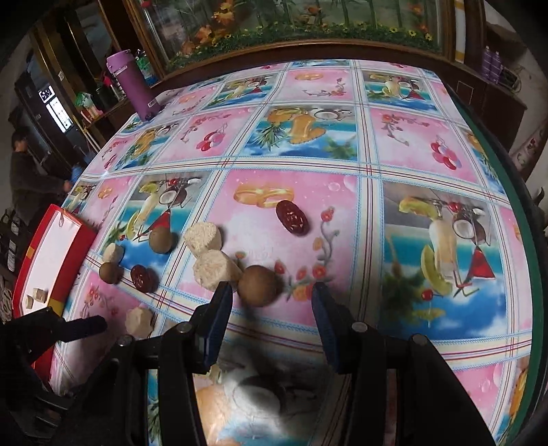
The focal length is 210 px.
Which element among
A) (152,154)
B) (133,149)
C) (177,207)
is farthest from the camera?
(133,149)

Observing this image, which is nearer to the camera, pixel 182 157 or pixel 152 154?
pixel 182 157

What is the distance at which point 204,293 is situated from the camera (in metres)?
0.140

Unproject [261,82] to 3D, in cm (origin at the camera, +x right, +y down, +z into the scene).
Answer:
(-2.0, -28.8, 33.4)

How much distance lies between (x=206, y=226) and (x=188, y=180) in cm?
8.7

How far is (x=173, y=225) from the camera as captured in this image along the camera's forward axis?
183mm

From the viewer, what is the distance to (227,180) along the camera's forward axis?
0.643ft

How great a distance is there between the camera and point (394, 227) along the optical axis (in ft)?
0.443

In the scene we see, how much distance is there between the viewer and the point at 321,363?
3.98 inches

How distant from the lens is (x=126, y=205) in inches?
8.81

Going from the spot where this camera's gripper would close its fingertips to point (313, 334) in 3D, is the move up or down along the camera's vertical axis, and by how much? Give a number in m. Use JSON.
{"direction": "down", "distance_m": 0.024}

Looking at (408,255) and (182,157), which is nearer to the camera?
(408,255)

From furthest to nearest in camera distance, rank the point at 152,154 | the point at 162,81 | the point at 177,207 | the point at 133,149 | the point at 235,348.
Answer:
the point at 162,81 > the point at 133,149 > the point at 152,154 > the point at 177,207 > the point at 235,348

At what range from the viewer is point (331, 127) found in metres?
0.213

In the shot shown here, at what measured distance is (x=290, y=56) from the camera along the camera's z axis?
2.650 feet

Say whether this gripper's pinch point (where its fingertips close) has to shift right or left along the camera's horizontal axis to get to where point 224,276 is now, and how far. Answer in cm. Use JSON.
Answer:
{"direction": "left", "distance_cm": 2.9}

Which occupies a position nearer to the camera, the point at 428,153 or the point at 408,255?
the point at 408,255

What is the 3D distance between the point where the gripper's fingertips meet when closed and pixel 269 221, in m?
0.055

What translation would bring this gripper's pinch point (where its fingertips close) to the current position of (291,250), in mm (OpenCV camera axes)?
(13, -24, 15)

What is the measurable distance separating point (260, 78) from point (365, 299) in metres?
0.422

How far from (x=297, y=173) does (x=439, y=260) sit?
138 millimetres

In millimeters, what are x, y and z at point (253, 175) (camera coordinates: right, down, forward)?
(-17, -52, 192)

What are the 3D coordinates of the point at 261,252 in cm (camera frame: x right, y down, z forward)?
(-0.7, 1.4, 14.8)

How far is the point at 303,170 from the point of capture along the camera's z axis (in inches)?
7.17

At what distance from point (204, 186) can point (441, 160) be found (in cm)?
24.9

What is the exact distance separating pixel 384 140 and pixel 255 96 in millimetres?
233

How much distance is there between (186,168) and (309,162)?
0.140 meters
